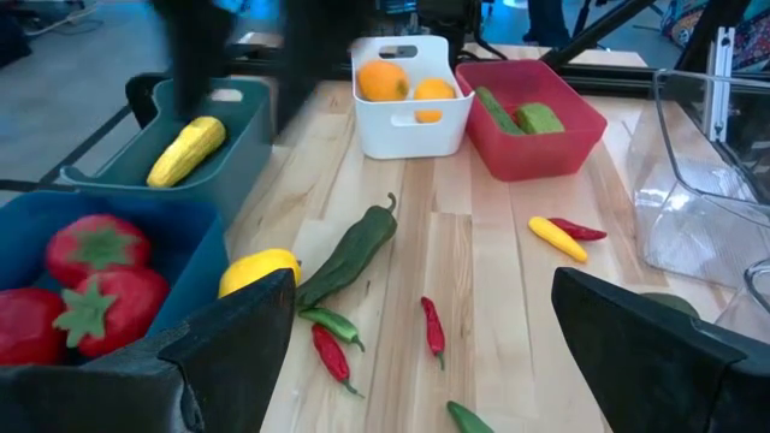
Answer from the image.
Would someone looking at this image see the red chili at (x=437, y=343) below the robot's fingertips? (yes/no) Yes.
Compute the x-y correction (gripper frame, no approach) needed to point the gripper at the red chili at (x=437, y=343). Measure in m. Right 0.027 m, then down 0.136 m.
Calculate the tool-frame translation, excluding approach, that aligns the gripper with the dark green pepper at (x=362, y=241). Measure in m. Left 0.035 m, then down 0.082 m.
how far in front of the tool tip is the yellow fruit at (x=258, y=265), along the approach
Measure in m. 0.184 m.
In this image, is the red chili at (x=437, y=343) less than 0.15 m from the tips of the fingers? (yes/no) No.
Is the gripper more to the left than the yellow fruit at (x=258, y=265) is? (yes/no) No.
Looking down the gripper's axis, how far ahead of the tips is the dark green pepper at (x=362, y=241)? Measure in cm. 22.8 cm.
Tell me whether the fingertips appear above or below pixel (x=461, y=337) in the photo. Above.
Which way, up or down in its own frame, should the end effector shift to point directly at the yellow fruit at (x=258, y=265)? Down.
